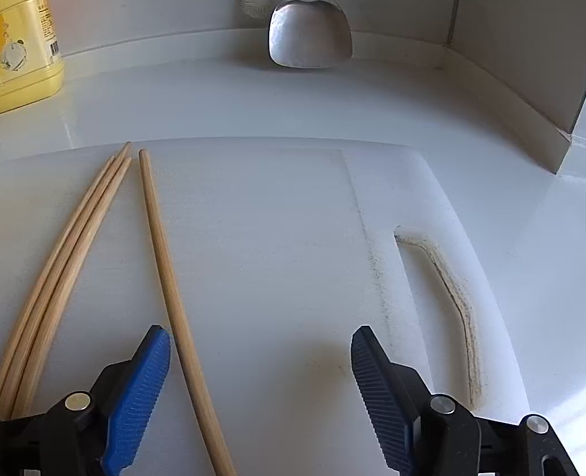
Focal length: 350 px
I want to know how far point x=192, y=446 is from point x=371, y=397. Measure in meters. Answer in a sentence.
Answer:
Point x=371, y=397 lies at a distance from point x=192, y=446 of about 0.059 m.
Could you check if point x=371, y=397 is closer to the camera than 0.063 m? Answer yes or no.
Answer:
No
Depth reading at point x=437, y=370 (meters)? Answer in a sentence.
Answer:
The camera is separated from point x=437, y=370 by 0.121 m.
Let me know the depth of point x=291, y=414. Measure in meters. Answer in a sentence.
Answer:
The estimated depth of point x=291, y=414 from the camera is 0.106 m.
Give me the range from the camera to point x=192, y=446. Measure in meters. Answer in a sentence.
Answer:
The distance from the camera to point x=192, y=446 is 0.095 m.
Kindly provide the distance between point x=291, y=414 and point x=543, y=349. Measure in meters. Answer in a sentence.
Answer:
The segment joining point x=291, y=414 and point x=543, y=349 has a length of 0.131 m.
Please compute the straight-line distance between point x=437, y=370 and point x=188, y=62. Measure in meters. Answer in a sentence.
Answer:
The distance of point x=437, y=370 from point x=188, y=62 is about 0.427 m.
